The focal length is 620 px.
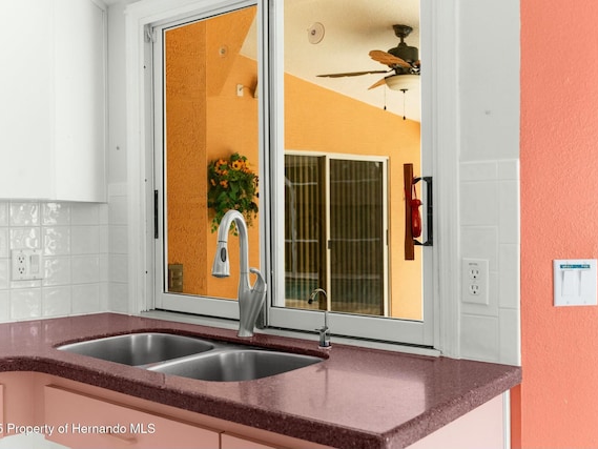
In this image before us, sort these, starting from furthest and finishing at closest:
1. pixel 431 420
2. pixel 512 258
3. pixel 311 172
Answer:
pixel 311 172 > pixel 512 258 > pixel 431 420

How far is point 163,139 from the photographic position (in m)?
2.43

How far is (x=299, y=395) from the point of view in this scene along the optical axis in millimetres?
1259

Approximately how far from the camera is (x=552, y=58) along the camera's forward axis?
150 cm

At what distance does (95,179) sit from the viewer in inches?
94.4

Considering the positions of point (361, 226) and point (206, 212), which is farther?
point (361, 226)

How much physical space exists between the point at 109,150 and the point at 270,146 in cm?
79

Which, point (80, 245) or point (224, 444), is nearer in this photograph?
point (224, 444)

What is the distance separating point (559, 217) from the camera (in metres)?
1.50

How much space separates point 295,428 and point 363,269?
8.43ft

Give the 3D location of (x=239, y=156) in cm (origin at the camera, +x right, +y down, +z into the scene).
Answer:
(-25, -28, 257)

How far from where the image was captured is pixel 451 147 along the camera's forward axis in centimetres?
158

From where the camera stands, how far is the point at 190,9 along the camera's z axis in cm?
225

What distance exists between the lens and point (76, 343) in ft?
6.32

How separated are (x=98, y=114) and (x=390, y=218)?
121 cm

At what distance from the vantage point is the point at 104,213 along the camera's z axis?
8.15ft

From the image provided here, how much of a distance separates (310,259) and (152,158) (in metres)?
0.77

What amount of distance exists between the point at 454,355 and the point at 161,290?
124cm

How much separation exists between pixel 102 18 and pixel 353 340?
5.31 feet

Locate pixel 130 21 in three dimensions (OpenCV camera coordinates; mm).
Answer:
(-650, -785, 2404)

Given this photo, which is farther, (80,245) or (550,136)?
(80,245)

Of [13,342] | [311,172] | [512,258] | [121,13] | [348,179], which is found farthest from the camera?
[348,179]

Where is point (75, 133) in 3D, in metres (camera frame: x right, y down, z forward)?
(-0.82, -0.34, 2.29)
